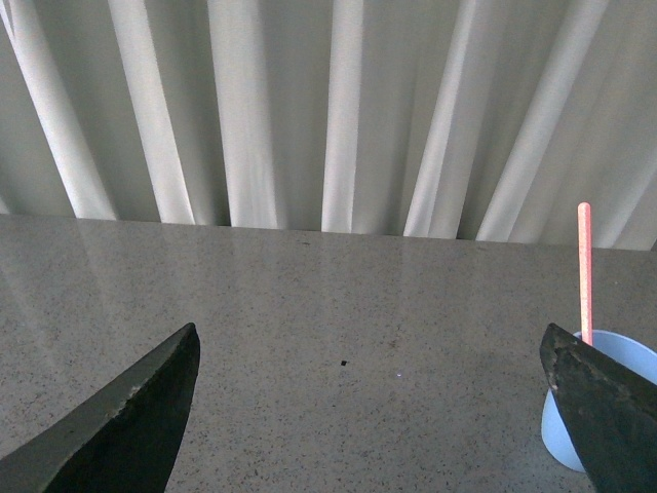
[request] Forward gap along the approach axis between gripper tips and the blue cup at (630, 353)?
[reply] ~17 centimetres
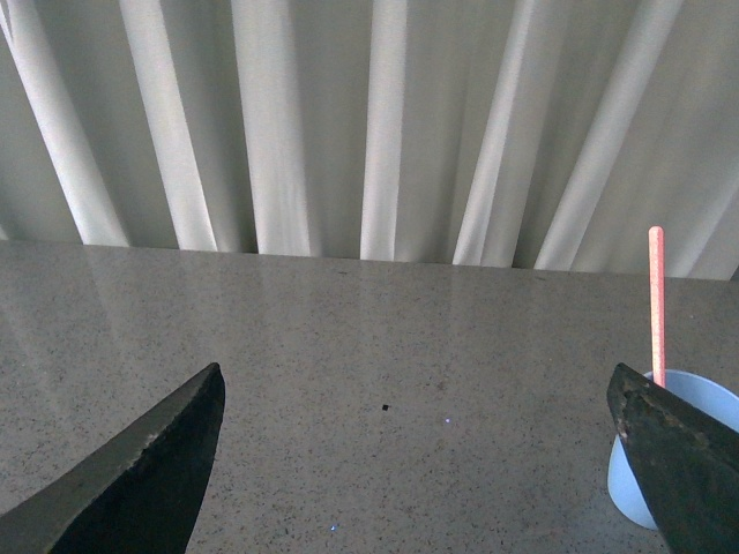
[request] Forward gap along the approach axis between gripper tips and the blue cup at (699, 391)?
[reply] ~17 centimetres
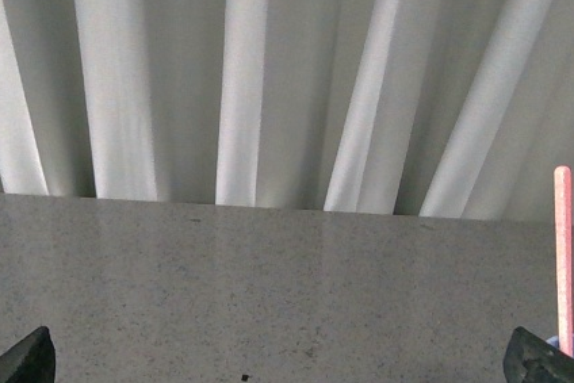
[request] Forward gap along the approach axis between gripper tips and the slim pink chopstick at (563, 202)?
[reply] ~17 centimetres
